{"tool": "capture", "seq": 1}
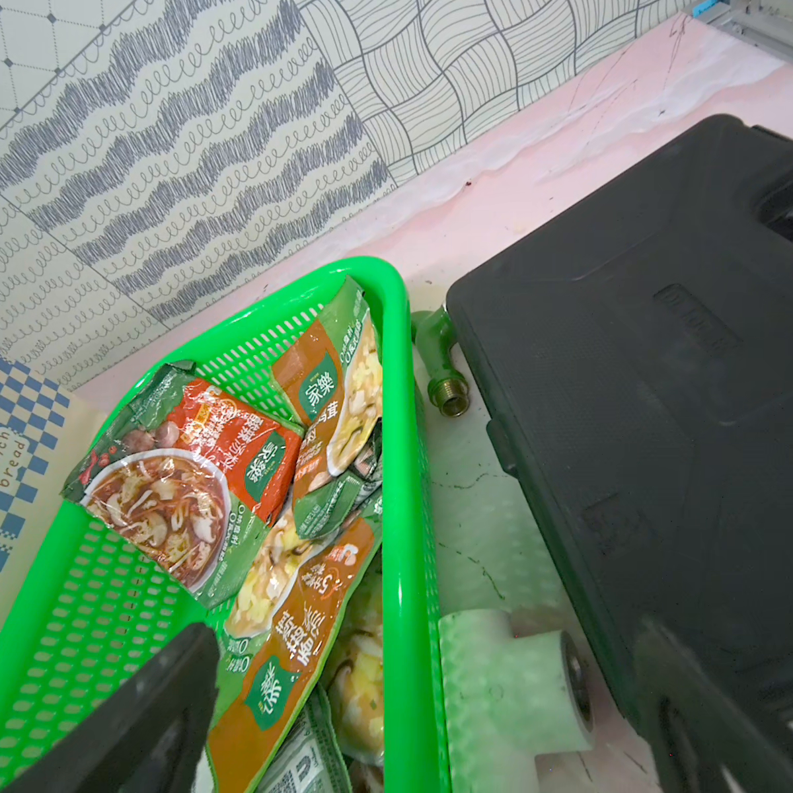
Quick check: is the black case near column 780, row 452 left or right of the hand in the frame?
Right.
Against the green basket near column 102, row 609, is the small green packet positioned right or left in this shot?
Right.
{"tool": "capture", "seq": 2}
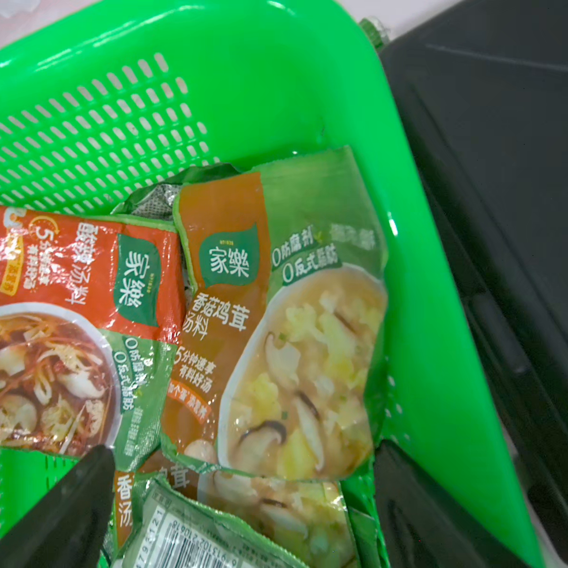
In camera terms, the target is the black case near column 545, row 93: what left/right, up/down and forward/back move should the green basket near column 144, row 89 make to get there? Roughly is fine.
15cm to the right, 2cm down, 3cm back.
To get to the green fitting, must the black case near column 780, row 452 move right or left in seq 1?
Left.
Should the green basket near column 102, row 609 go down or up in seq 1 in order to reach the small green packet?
Down.
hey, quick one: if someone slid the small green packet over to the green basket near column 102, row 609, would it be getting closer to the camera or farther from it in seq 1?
Farther.
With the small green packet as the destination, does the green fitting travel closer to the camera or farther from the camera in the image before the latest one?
Closer.
